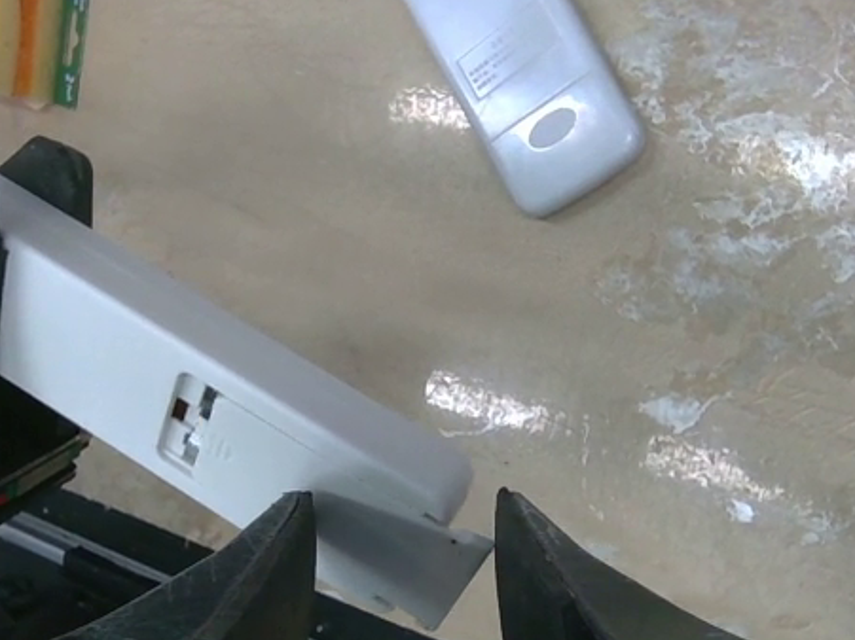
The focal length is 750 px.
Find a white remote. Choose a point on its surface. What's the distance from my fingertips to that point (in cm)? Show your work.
Where the fingertips would meet: at (404, 508), depth ≈ 14.9 cm
White remote: at (545, 103), depth ≈ 28.1 cm
Ahead = object depth - fingertip depth = 28.1 - 14.9 = 13.2 cm
Right of the fingertips ≈ 5.2 cm
Down from the fingertips ≈ -13.7 cm
Total distance = sqrt(ahead^2 + right^2 + down^2) = sqrt(13.2^2 + 5.2^2 + (-13.7)^2) = 19.7 cm
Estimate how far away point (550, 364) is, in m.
0.317
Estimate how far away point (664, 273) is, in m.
0.292
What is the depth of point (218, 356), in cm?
14.7
